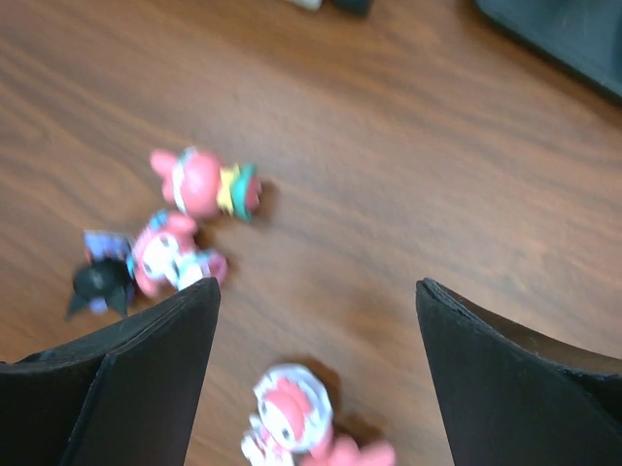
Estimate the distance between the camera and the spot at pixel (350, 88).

271 mm

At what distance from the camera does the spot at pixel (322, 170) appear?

270 mm

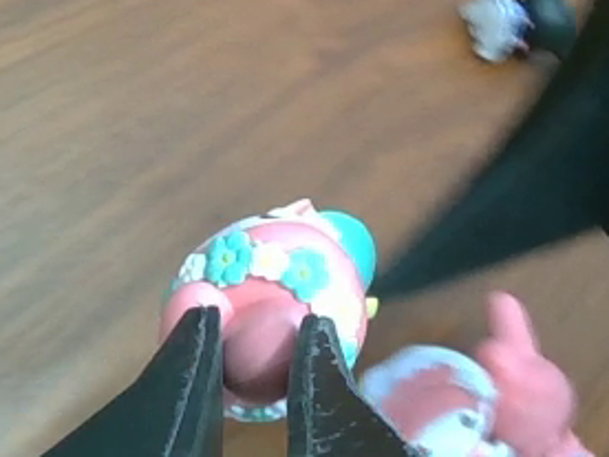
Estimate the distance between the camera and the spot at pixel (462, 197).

239 mm

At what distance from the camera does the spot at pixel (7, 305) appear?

277 mm

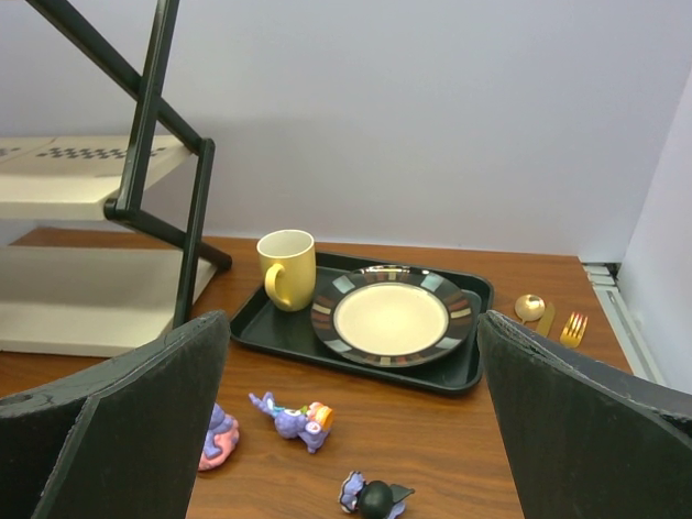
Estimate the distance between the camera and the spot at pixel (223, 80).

709 mm

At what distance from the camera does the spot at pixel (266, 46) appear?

669 mm

